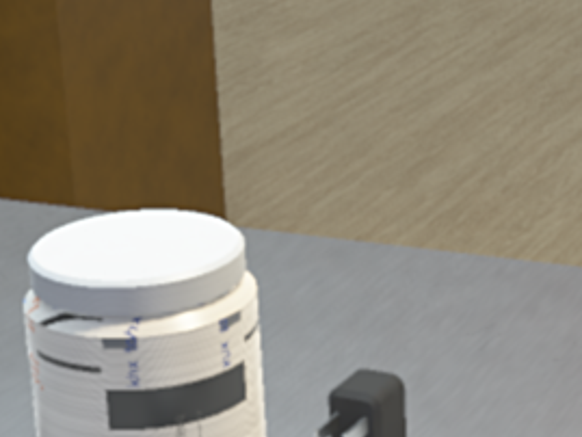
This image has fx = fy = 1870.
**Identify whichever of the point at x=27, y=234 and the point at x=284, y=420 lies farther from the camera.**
the point at x=27, y=234

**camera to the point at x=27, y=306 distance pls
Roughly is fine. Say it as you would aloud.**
twenty-eight inches

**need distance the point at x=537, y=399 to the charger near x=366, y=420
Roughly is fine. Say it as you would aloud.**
four inches

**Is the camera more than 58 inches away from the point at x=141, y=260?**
nope

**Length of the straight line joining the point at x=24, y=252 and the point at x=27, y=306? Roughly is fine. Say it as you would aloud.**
thirteen inches

